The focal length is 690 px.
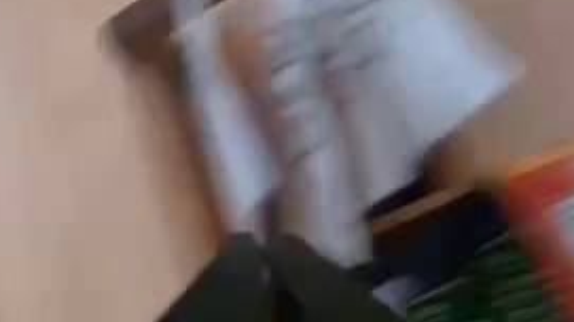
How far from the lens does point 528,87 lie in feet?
0.697

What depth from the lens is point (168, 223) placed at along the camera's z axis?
0.811ft

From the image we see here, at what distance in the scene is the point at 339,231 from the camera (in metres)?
0.137

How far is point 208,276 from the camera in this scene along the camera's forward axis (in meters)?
0.086

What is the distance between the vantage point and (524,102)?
0.695ft

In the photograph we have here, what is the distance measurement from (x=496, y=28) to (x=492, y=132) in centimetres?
3.3

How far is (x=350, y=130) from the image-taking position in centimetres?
14.3

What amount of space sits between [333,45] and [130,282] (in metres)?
0.140

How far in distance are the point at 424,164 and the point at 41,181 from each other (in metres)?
0.185

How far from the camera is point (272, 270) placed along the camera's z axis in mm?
91

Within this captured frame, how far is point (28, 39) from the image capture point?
0.962 ft

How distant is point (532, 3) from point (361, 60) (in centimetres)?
9.6

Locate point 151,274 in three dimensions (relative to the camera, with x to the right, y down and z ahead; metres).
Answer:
(-0.050, 0.041, 0.246)

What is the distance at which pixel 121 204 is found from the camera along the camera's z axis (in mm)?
257

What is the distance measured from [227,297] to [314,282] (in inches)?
0.47

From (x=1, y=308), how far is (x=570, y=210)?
0.212 meters

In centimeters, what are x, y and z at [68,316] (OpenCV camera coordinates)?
(-8.4, 6.0, 25.6)

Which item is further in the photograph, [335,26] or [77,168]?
[77,168]

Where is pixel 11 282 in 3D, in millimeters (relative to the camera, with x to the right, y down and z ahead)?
(-113, 50, 269)
